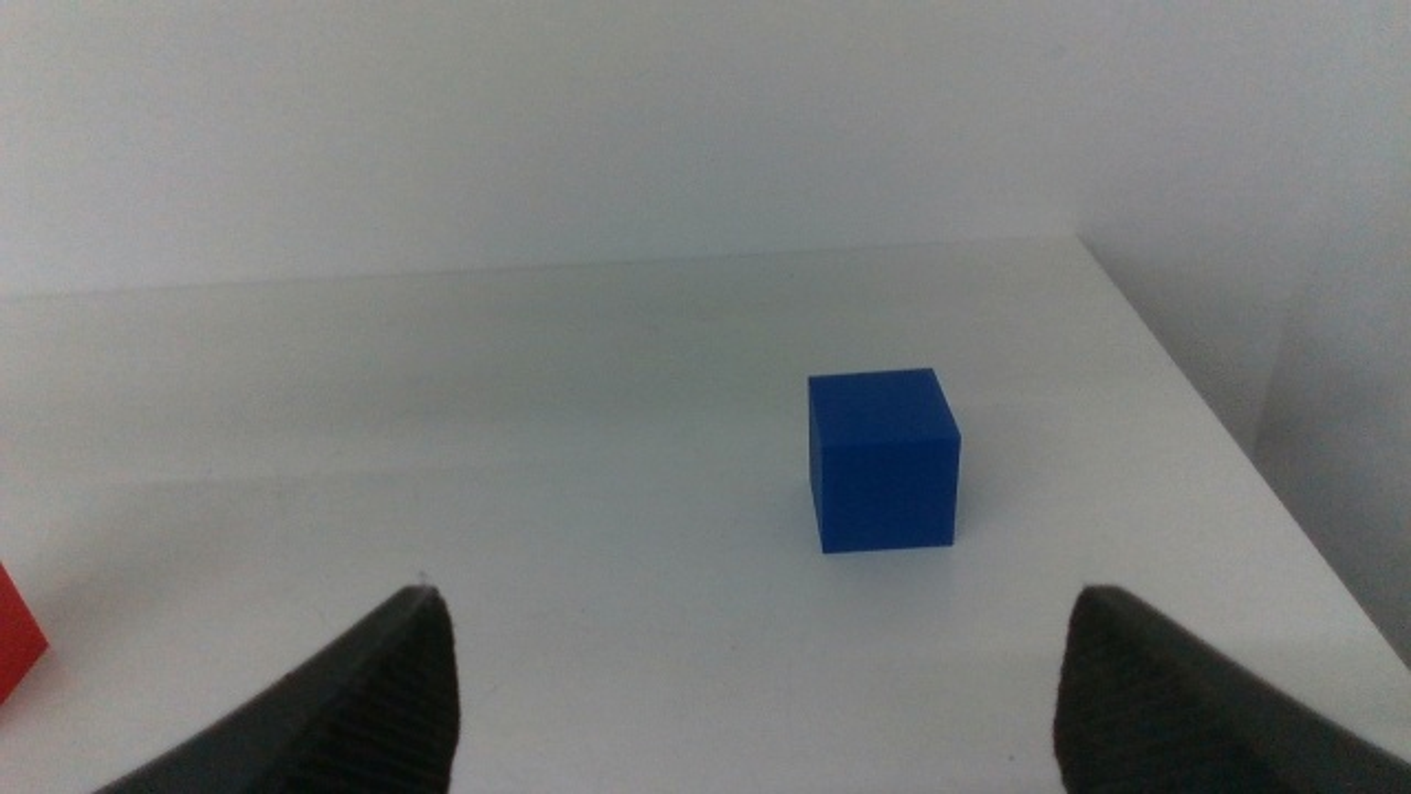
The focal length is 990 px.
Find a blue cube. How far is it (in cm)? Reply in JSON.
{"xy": [885, 433], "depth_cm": 35.9}
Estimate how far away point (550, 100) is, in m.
0.586
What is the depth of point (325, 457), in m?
0.468
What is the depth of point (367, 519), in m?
0.423
